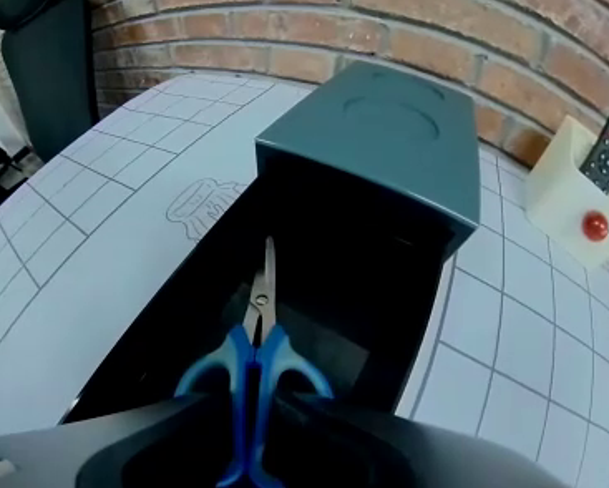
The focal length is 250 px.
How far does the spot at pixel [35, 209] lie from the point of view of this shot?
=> The camera is 19.8 cm from the spot at pixel [35, 209].
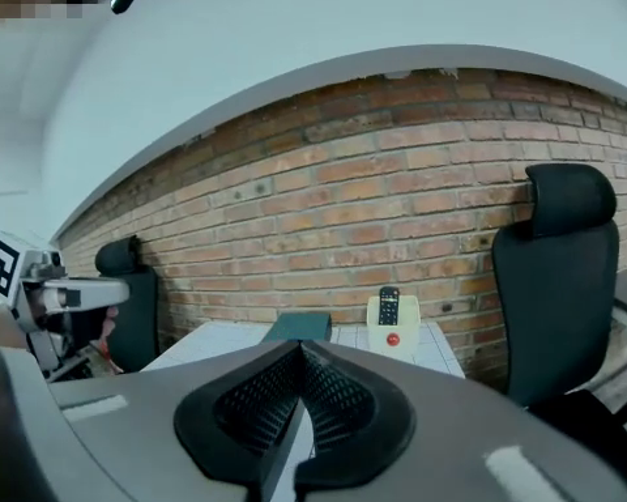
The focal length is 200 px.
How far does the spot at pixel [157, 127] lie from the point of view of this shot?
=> The camera is 44.0 cm from the spot at pixel [157, 127].
